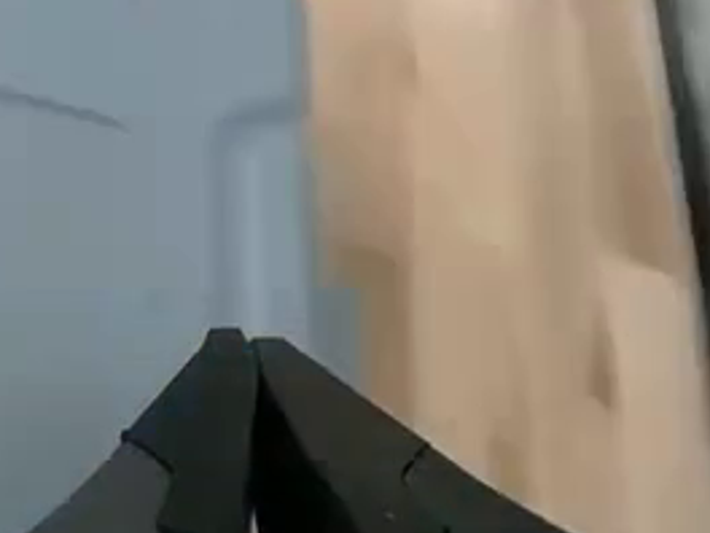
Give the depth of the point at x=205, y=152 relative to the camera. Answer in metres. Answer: approx. 0.215 m
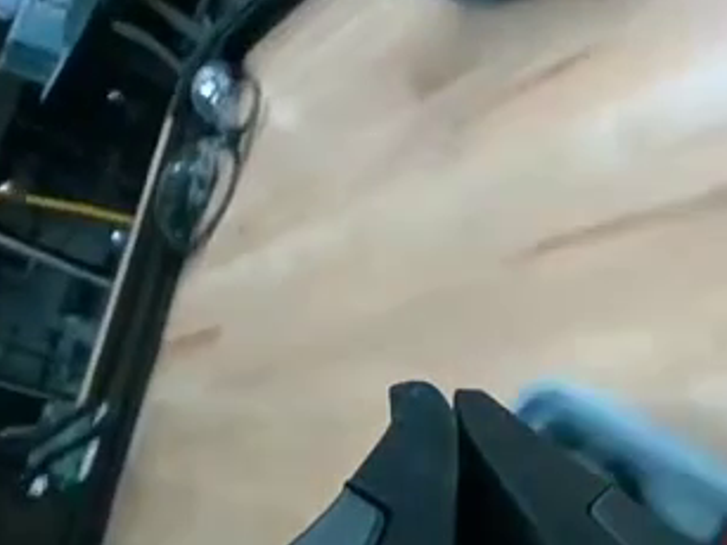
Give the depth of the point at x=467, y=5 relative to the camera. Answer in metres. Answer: approx. 0.325 m
